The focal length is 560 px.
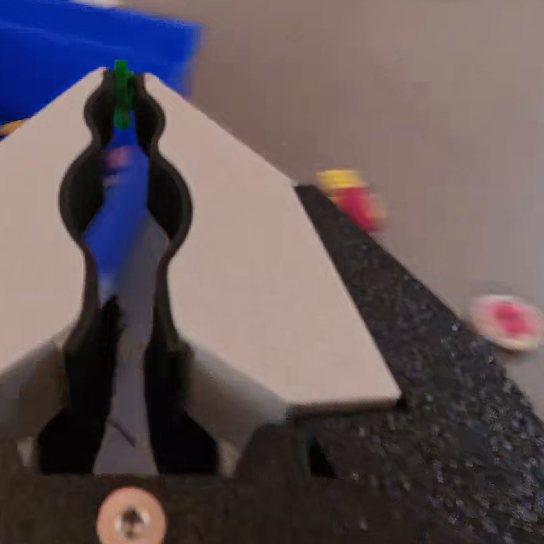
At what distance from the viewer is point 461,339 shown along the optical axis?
0.083 meters

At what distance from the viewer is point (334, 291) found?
0.084 meters

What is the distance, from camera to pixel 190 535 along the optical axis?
56mm

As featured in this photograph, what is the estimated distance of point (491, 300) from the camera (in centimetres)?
33.9
